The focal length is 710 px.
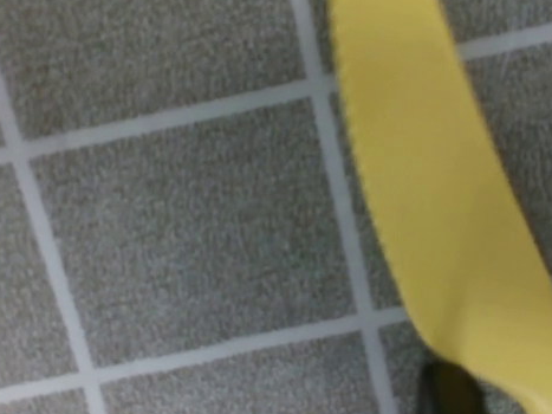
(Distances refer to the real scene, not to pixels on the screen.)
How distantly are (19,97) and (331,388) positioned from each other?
69 mm

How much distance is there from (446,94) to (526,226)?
0.024m

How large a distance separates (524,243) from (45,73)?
3.07 inches

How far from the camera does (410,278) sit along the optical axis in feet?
0.363

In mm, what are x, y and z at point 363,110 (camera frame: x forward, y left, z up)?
(107, -13, 14)

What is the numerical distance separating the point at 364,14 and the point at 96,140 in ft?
0.149

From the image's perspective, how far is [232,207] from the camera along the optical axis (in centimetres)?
11.5

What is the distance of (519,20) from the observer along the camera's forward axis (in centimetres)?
10.9

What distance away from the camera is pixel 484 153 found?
10.7cm

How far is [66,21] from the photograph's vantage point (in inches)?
4.37

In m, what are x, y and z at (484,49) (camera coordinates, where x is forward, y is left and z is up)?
(0.110, -0.032, 0.024)

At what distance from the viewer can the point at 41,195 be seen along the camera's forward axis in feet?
0.378

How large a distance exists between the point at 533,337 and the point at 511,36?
0.152 feet

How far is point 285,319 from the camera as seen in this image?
0.118 meters

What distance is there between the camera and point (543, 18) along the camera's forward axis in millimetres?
109

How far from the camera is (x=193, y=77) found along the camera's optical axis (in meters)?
0.112

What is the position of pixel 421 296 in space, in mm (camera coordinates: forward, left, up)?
(111, -23, -14)

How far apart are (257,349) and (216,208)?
2.5cm
